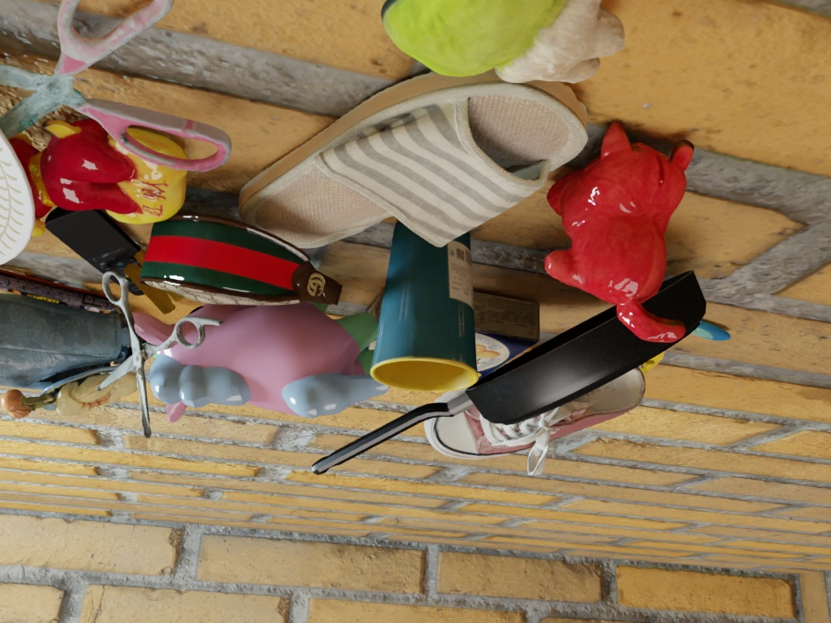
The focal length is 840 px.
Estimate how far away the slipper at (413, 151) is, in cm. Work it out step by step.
Opposite edges: (285, 241), (567, 85)
Physical size across the line of sight ≈ 20.9 cm
Apparent size = √((567 − 285)² + (241 − 85)²) = 322 px
Distance = focal length × physical size ÷ apparent size = 840 × 20.9 ÷ 322 = 54.5 cm
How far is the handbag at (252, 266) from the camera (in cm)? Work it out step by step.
Opposite edges: (145, 249), (341, 287)
Physical size across the line of sight ≈ 15.2 cm
Apparent size = √((341 − 145)² + (287 − 249)²) = 200 px
Distance = focal length × physical size ÷ apparent size = 840 × 15.2 ÷ 200 = 63.8 cm
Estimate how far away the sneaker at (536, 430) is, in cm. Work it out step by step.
Opposite edges: (426, 438), (646, 386)
Physical size across the line of sight ≈ 23.5 cm
Apparent size = √((646 − 426)² + (438 − 386)²) = 226 px
Distance = focal length × physical size ÷ apparent size = 840 × 23.5 ÷ 226 = 87.3 cm
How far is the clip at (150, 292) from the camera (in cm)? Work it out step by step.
Opposite edges: (134, 256), (168, 313)
Physical size across the line of sight ≈ 5.5 cm
Apparent size = √((168 − 134)² + (313 − 256)²) = 66 px
Distance = focal length × physical size ÷ apparent size = 840 × 5.5 ÷ 66 = 70.0 cm
